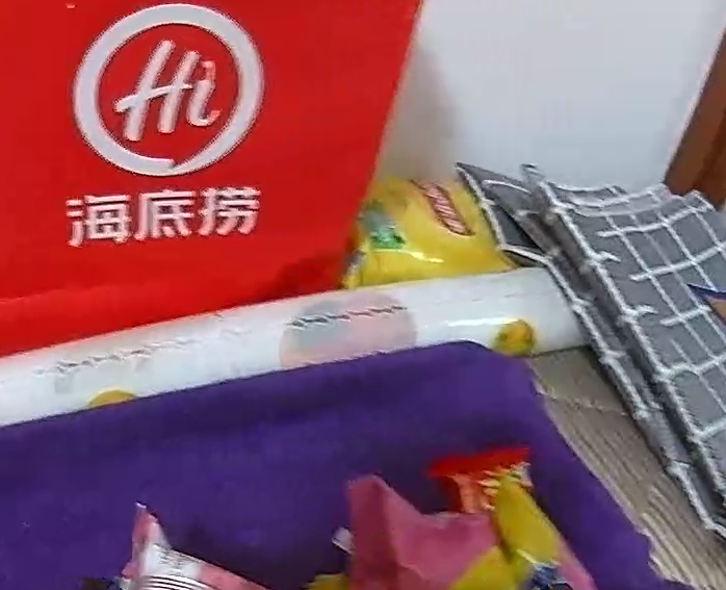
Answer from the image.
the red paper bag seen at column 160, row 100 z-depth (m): 0.271
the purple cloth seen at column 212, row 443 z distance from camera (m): 0.297
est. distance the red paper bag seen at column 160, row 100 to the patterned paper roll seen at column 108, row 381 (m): 0.131
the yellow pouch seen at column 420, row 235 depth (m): 0.437
